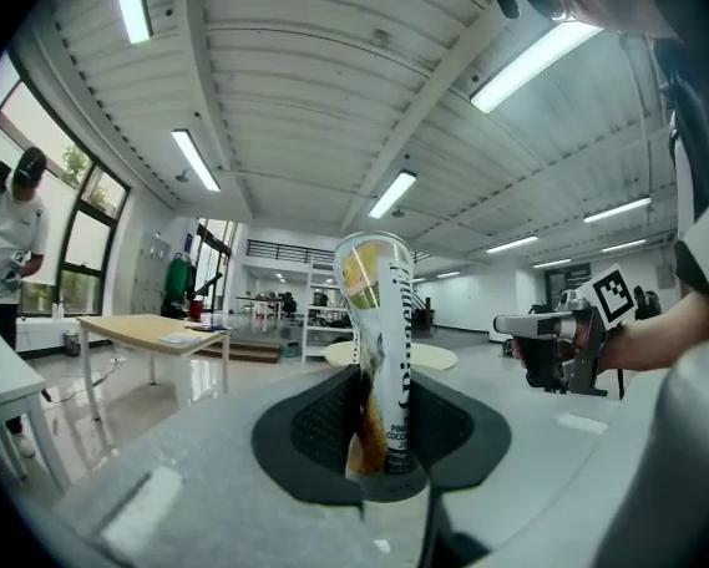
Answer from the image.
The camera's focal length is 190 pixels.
(1) If you measured straight from pixel (434, 356) to pixel (319, 175) with a ruler, what would you get (metres)? Roughly is fine. Tell me briefly.
Solution: roughly 2.6 m
(2) If you measured straight from pixel (304, 168) to pixel (303, 208) with a ruler, what would you get (metres)? Roughly is fine. Tell me briefly.
Solution: roughly 1.2 m
(3) If you measured straight from pixel (369, 226) to pixel (279, 353) with a ruler, what would you get (metres)? Roughly is fine. Tell me briefly.
Solution: roughly 3.1 m
(4) Between pixel (434, 356) and pixel (355, 227), what's closest to the camera? Tell me briefly.
Solution: Pixel (434, 356) is nearer.
(5) Does pixel (369, 226) fall at a range of less than 3 m from the camera?
Solution: No.
(6) Could you estimate how far pixel (279, 353) is from the camera (metres)? Roughly is fine. Tell me briefly.
Solution: Close to 3.2 m.
